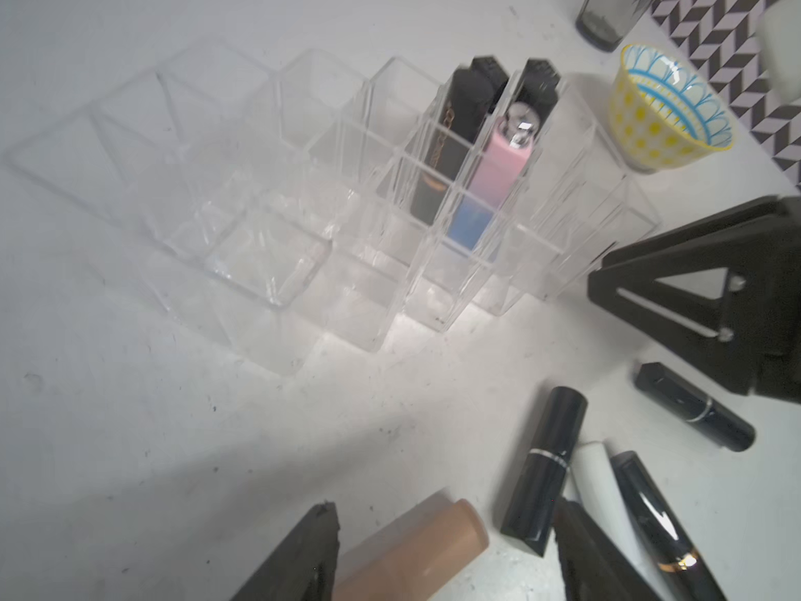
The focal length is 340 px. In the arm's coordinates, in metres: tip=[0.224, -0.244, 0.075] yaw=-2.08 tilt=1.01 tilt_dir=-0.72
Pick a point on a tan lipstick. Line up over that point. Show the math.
Tan lipstick: at (409, 555)
Going straight down, the gripper lands at: (383, 514)
Gap right in the picture ~ 0.009 m
Gap up in the picture ~ -0.013 m
Picture right, in the arm's axes = (cos(yaw), sin(yaw)) = (cos(-2.08), sin(-2.08)) = (-0.487, -0.873)
Picture up, in the arm's axes = (-sin(yaw), cos(yaw)) = (0.873, -0.487)
Move = gap right * picture right + gap up * picture up = 0.009 * (-0.487, -0.873) + (-0.013) * (0.873, -0.487) = (-0.016, -0.002) m
Target = tip + move = (0.224, -0.244) + (-0.016, -0.002) = (0.208, -0.246) m
Distance to move = sqrt((-0.016)**2 + (-0.002)**2) = 0.016 m
Already lined up (within 0.02 m)? 0.016 < 0.02, so yes
